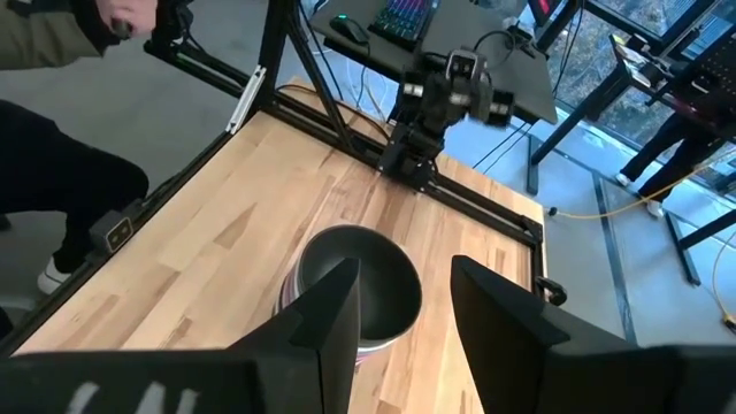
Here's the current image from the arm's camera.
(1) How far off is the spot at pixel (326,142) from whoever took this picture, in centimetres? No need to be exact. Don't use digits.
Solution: eighty-eight centimetres
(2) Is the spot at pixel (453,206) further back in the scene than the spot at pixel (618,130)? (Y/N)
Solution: N
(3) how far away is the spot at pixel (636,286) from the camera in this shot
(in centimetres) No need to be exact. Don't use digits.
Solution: two hundred sixty-two centimetres
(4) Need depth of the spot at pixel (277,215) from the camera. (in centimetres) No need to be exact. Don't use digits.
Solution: seventy centimetres
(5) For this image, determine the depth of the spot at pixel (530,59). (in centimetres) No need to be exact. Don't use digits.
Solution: one hundred thirty-nine centimetres
